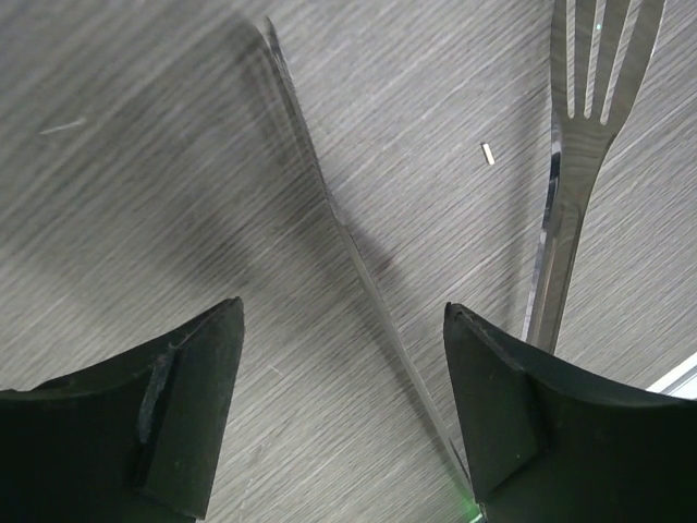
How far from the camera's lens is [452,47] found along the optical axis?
145mm

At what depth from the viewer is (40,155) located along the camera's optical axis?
0.416 feet

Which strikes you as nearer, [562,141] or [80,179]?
[80,179]

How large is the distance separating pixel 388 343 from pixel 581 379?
114 millimetres

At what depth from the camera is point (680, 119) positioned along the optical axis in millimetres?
181

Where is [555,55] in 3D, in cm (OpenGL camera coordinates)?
(7.6, 7.6, -15.5)

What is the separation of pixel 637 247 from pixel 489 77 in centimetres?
11.9

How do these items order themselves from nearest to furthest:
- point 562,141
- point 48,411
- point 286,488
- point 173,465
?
1. point 48,411
2. point 173,465
3. point 562,141
4. point 286,488

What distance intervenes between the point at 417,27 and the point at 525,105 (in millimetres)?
52

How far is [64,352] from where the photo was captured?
0.501ft

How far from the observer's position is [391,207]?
0.534 feet

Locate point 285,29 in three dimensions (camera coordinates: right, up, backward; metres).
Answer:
(-0.020, 0.071, -0.130)

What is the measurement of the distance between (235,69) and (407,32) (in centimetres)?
5.7

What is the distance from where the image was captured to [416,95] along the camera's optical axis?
0.487 feet

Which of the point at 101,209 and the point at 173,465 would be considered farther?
the point at 101,209

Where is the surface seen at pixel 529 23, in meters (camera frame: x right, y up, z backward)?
(0.063, 0.083, -0.148)

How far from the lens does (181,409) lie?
0.094 meters

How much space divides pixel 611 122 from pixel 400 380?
14.3 centimetres

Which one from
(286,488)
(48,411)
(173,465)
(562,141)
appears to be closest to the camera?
(48,411)

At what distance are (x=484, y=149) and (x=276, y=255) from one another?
0.089m

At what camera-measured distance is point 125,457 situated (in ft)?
0.236

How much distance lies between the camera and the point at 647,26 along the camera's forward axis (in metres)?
0.160

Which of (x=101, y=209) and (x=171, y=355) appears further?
(x=101, y=209)
